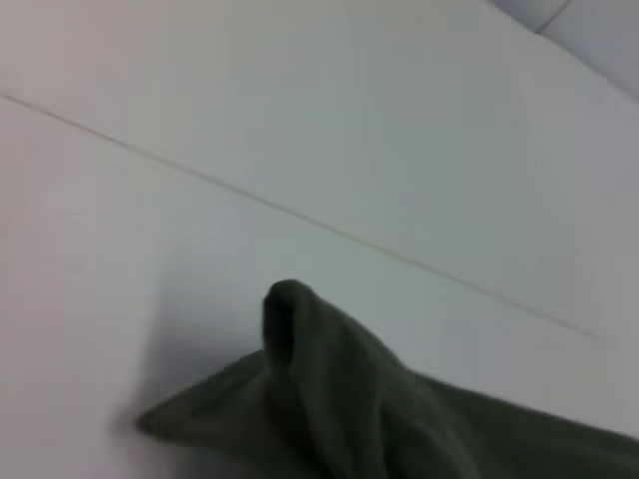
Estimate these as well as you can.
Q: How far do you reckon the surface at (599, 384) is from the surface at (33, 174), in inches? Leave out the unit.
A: 15.4
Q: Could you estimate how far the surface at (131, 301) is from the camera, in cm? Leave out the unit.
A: 27.0
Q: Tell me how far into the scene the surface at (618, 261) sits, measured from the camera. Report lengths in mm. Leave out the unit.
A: 575
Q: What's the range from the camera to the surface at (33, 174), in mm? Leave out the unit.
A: 280
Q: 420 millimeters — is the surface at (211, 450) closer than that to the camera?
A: yep
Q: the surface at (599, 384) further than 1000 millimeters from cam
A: nope
